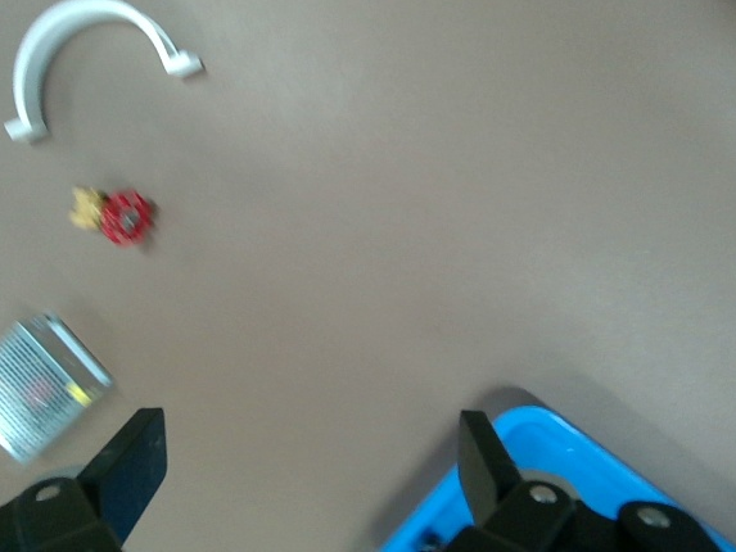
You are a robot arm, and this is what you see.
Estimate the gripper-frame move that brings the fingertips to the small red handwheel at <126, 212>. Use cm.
Left: 19.0 cm; up: 7.0 cm; forward: 29.9 cm.
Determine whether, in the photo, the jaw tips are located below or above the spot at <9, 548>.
Above.
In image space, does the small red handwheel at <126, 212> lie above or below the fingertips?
Above.
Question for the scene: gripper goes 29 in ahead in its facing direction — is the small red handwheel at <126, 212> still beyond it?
No.
